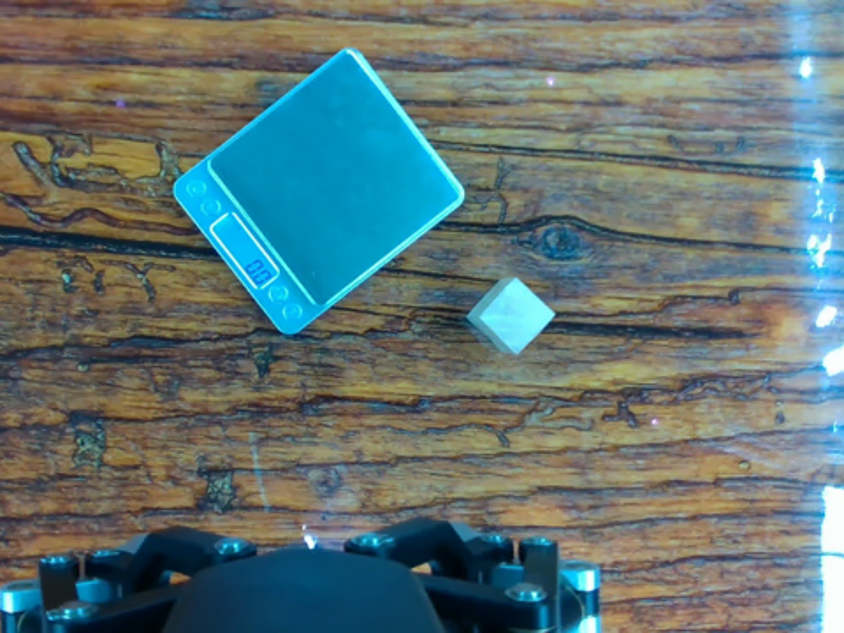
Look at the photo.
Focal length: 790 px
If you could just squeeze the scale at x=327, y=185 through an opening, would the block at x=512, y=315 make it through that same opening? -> yes
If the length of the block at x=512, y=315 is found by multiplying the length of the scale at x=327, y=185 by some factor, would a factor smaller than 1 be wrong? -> no
